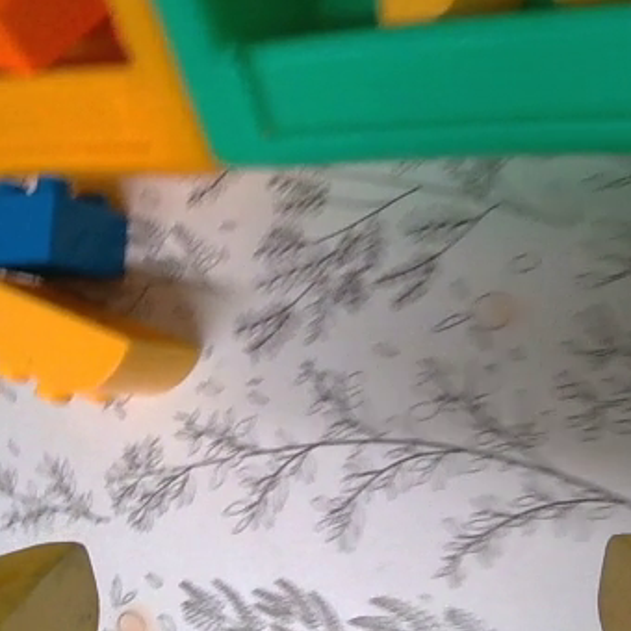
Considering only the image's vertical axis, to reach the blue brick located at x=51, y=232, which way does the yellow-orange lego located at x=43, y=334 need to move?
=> up
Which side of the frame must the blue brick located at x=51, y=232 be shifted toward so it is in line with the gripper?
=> right
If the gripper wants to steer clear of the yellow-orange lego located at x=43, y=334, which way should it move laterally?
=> right
